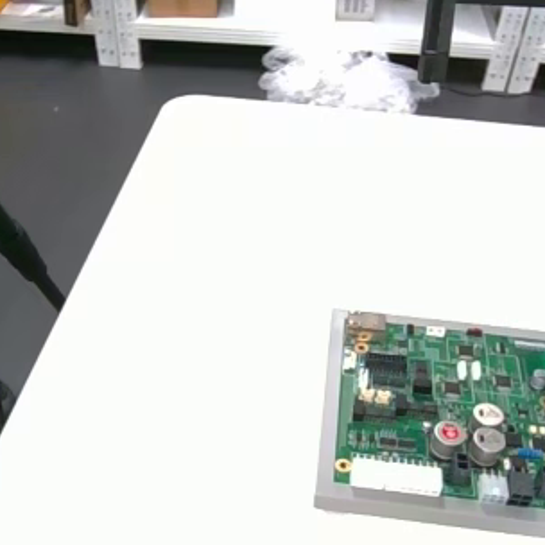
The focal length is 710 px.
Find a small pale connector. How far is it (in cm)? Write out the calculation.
Location: (404, 477)
Opposite edges: (352, 470), (441, 482)
Apparent size = √((441 - 352)² + (482 - 470)²) = 90 px
Actual size ≈ 5.1 cm
Depth = focal length × actual size / apparent size = 710 × 5.1 / 90 = 40.2 cm
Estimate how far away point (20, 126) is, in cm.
227.4
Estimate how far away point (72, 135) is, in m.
2.24
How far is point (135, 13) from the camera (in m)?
2.44
